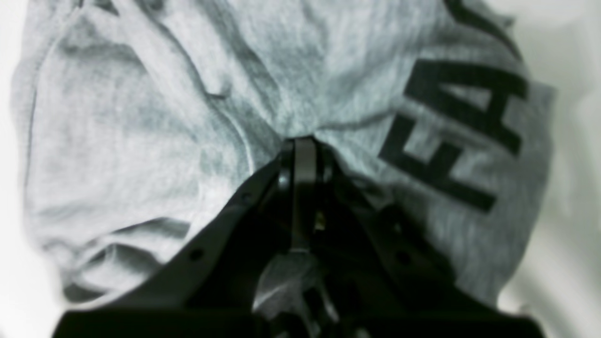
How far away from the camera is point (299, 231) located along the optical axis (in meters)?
0.096

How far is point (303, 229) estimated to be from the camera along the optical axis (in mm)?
96
